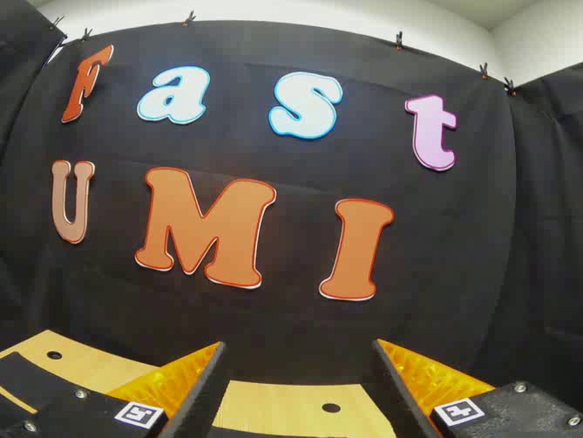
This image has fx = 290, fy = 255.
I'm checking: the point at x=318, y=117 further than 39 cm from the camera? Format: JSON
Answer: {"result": true}
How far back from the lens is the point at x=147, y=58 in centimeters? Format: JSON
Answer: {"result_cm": 66.8}
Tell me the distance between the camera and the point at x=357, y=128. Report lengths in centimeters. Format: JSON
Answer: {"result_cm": 73.3}
